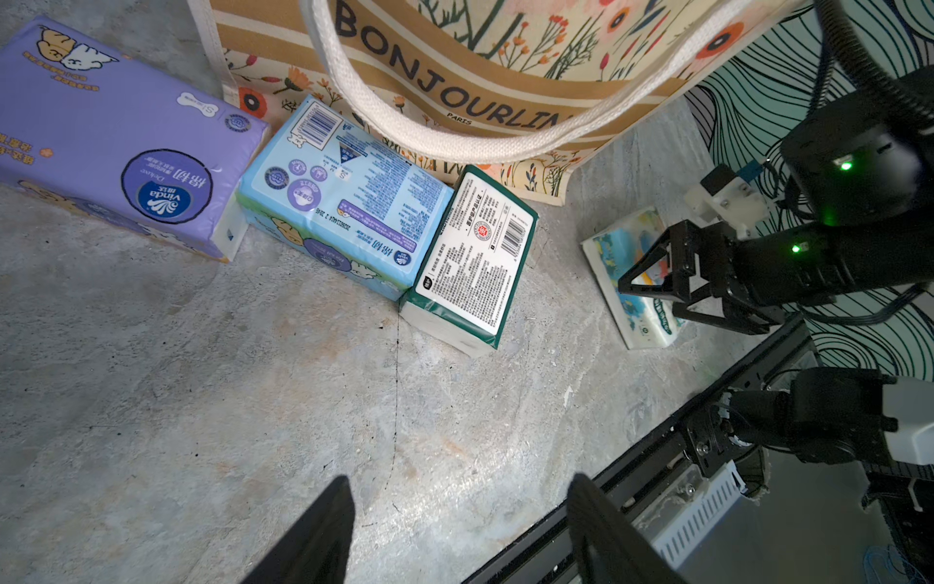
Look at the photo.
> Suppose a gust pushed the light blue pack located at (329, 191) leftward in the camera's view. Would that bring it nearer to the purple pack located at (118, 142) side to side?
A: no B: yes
B
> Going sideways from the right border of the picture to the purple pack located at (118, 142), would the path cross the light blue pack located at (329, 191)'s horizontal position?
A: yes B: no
A
